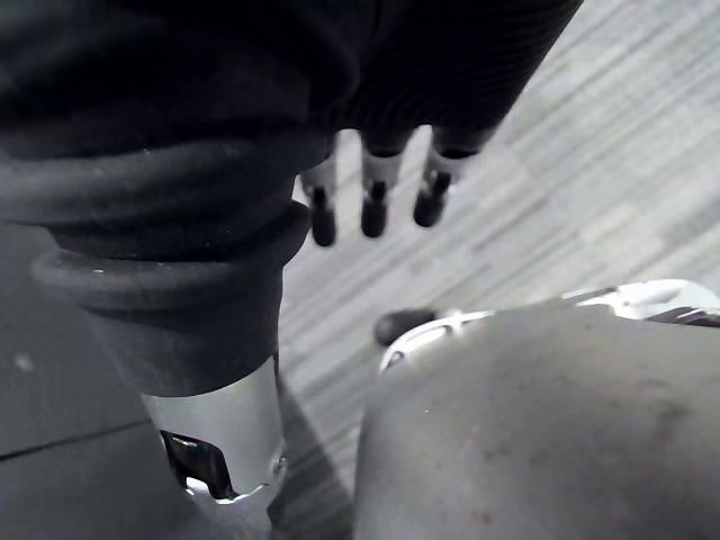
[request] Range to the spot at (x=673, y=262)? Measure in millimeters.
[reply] 483 millimeters.
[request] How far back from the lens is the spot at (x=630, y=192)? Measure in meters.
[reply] 0.501 meters.
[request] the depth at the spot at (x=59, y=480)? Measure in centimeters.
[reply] 27.6 centimeters.
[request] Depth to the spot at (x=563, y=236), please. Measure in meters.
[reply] 0.516 meters.
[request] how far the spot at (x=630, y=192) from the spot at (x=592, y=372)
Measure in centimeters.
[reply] 54.6 centimeters.
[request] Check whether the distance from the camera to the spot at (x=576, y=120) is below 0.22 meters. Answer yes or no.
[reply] No.
